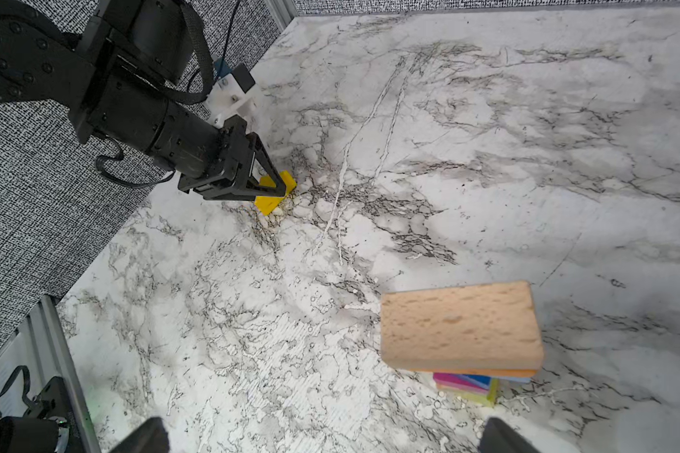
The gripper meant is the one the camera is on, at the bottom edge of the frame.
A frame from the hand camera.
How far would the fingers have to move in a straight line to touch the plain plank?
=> About 68 mm straight-line.
